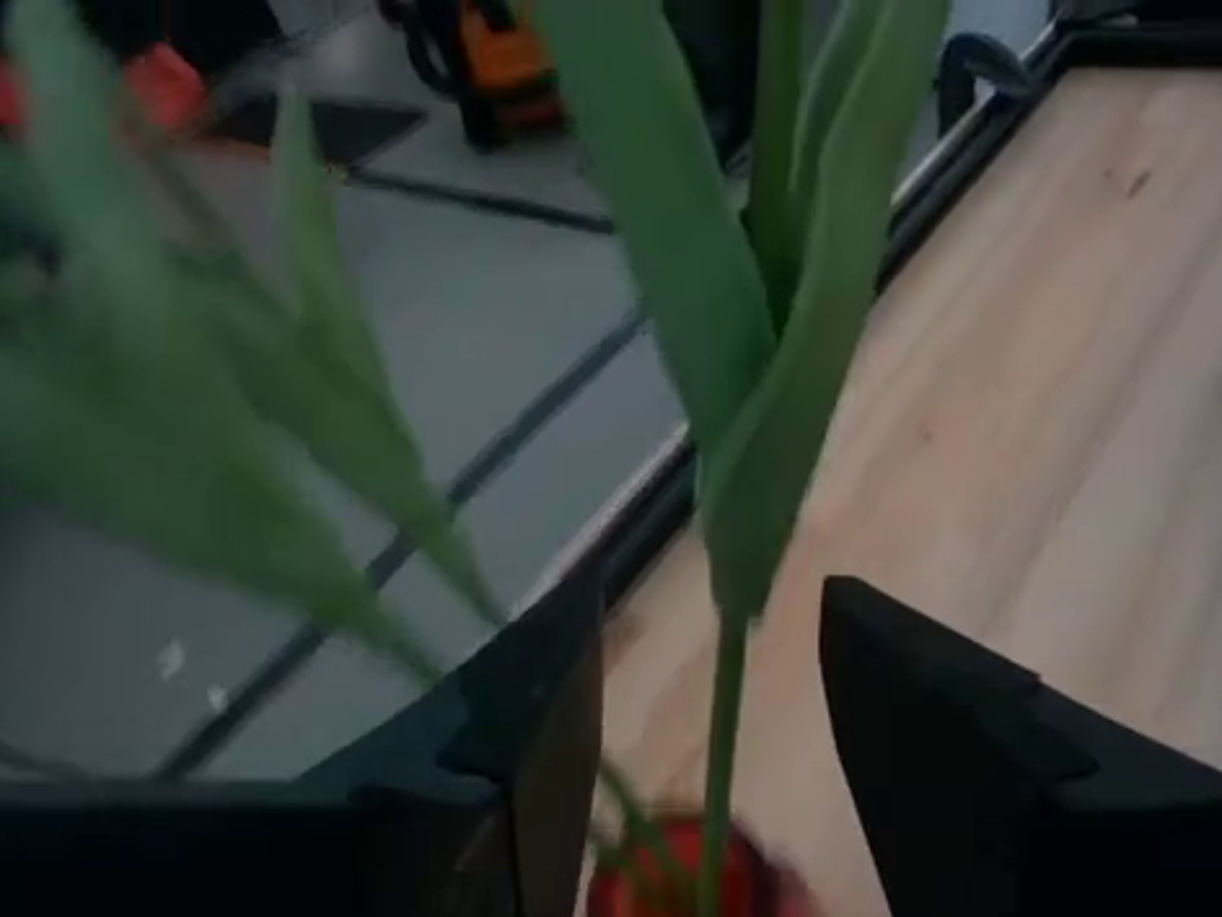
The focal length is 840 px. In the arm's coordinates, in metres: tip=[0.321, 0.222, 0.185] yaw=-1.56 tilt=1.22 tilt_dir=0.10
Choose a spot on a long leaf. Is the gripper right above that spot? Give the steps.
Long leaf: pixel (627, 89)
Where the gripper would land: (725, 620)
Offset right in the image ≈ 0.002 m
Offset up in the image ≈ 0.022 m
Image right, in the arm's axes = (cos(yaw), sin(yaw)) = (cos(-1.56), sin(-1.56)) = (0.011, -1.000)
Image up, in the arm's axes = (-sin(yaw), cos(yaw)) = (1.000, 0.011)
Move = offset right × image right + offset up × image up = 0.002 × (0.011, -1.000) + 0.022 × (1.000, 0.011) = (0.022, -0.002) m
Target = tip + move = (0.321, 0.222) + (0.022, -0.002) = (0.343, 0.220) m
Length of the move = √(0.022² + (-0.002)²) = 0.022 m
Lined up (within 0.02 m)? 0.022 ≥ 0.02, so no
